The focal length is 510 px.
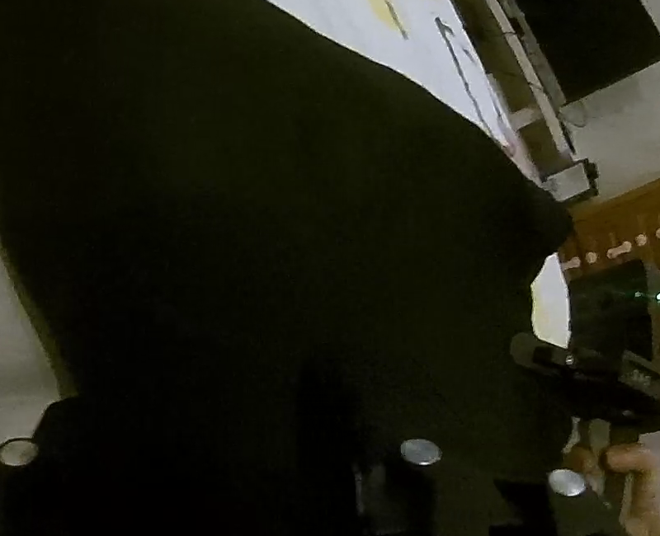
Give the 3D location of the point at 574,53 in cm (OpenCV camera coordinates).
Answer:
(98.9, -78.2, 166.6)

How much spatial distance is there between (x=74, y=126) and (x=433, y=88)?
0.434m

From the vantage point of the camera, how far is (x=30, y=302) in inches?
3.73

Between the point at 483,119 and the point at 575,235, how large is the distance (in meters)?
1.090

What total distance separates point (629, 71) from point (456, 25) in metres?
1.179

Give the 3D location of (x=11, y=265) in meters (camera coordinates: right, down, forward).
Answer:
(-0.068, 0.000, 0.093)

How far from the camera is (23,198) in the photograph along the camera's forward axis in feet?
0.303

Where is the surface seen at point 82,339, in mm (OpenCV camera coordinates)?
(-51, 16, 97)

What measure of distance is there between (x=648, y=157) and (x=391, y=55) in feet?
6.156

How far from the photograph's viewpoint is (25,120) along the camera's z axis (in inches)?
3.62

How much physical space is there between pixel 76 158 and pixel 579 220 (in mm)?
1721

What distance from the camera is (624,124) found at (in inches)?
70.08

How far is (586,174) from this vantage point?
1.720m

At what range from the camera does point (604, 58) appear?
1.602m

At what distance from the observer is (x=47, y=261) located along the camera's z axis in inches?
3.70

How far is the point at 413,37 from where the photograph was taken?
500 millimetres

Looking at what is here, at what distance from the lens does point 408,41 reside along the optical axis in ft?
1.552
